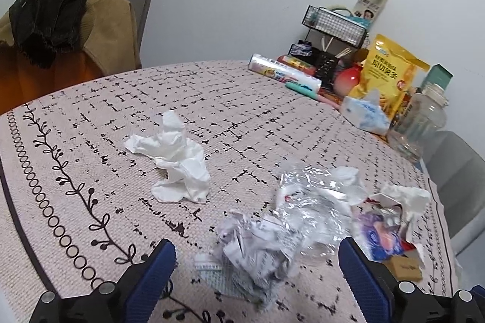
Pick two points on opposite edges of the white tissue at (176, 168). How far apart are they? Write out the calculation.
Physical size ≈ 6.8 cm
Edge pixels: (156, 133), (195, 202)
Size in pixels = √((195 − 156)² + (202 − 133)²) = 79 px
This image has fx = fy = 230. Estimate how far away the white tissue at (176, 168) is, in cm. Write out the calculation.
Distance = focal length × physical size / size in pixels = 230 × 6.8 / 79 = 19.8 cm
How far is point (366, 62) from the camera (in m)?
0.626
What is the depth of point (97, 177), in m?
0.174
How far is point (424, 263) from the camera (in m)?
0.245
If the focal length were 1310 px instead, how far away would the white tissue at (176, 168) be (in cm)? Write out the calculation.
Distance = focal length × physical size / size in pixels = 1310 × 6.8 / 79 = 112.8 cm
